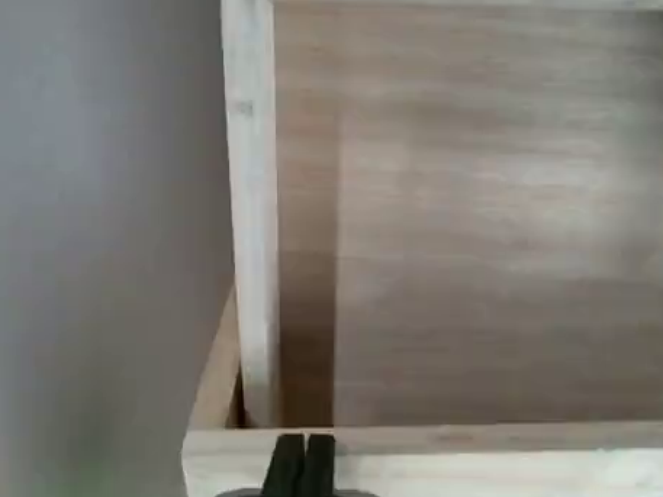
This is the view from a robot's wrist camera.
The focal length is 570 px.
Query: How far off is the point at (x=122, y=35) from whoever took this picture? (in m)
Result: About 0.306 metres
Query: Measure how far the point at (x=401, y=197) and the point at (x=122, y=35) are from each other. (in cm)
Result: About 19.1 centimetres
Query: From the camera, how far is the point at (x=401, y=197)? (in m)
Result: About 0.212 metres
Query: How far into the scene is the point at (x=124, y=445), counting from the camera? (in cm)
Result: About 41.7 centimetres
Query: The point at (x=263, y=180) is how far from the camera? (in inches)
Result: About 6.3 inches
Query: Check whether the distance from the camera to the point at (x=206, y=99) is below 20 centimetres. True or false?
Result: False
